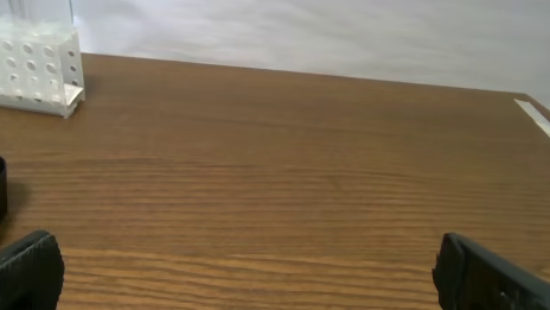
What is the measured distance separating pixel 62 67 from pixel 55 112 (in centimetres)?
5.2

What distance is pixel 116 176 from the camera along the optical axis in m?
0.361

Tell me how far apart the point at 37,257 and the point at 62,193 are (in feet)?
0.923

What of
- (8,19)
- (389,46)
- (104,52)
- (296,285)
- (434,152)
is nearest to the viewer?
(296,285)

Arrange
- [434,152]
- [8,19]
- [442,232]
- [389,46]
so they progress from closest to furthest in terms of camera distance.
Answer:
[442,232], [8,19], [434,152], [389,46]

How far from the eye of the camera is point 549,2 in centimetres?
61.2

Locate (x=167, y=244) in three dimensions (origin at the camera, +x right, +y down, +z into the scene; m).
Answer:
(-0.086, 0.071, 0.306)

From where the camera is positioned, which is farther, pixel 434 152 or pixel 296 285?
pixel 434 152

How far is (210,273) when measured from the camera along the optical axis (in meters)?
0.291

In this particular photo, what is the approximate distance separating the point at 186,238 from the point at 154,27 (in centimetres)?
38.3

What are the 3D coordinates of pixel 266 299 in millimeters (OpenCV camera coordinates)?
(-7, 103, 282)

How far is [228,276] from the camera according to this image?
0.292 metres

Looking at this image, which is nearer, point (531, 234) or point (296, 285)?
point (296, 285)

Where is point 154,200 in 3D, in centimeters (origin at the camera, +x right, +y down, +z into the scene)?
(-10.8, 4.0, 34.3)

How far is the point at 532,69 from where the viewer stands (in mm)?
681

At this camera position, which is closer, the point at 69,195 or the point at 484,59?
the point at 69,195

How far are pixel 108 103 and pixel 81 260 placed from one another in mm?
241

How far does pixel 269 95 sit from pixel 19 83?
311 mm

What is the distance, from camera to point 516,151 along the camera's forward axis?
52.9 cm

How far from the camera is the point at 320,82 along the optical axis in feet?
2.014

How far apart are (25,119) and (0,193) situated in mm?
160

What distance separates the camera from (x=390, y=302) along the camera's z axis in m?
0.299

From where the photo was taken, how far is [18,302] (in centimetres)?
7.8
